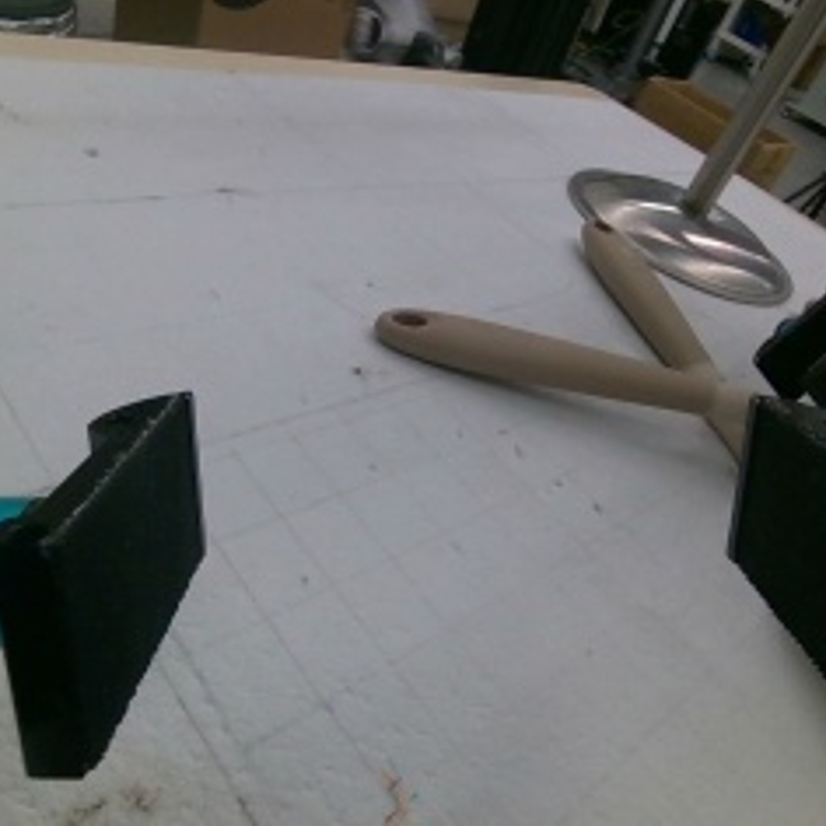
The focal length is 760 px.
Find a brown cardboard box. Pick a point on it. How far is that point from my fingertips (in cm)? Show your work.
Where the fingertips would meet: pixel (460, 455), depth ≈ 11.4 cm
Brown cardboard box: pixel (257, 29), depth ≈ 175.8 cm
Ahead = object depth − fingertip depth = 175.8 − 11.4 = 164.4 cm
Right of the fingertips ≈ -33.1 cm
Down from the fingertips ≈ -88.0 cm
Total distance = √(ahead² + right² + down²) = √(164.4² + (-33.1)² + (-88.0)²) = 189.4 cm
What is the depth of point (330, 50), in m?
1.994
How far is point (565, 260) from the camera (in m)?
0.381
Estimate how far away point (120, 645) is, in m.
0.075
